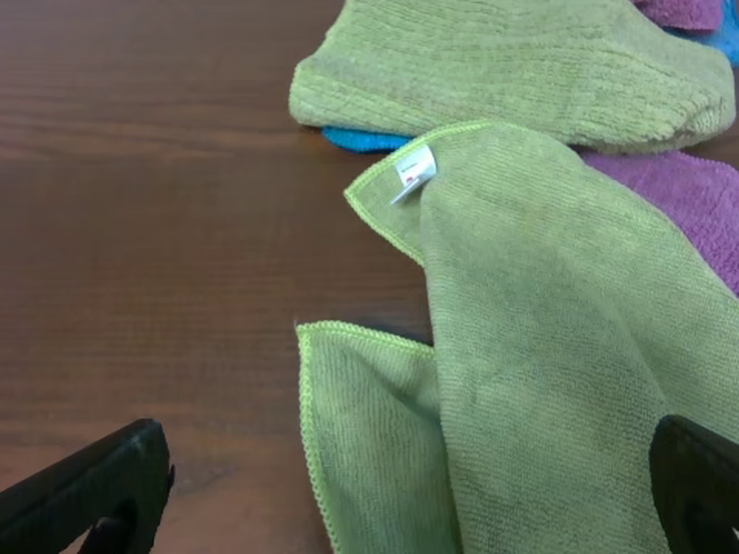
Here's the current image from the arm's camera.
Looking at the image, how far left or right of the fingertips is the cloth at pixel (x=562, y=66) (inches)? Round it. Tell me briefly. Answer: Roughly 3 inches to the right for the cloth at pixel (x=562, y=66).
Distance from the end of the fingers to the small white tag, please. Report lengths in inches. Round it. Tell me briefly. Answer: Close to 7 inches.
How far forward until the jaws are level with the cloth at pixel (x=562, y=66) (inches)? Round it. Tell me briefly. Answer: Estimated 8 inches.
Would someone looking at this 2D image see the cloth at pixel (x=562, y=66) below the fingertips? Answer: No.
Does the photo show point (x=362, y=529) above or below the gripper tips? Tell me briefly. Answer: Point (x=362, y=529) appears below the gripper tips in the photo.
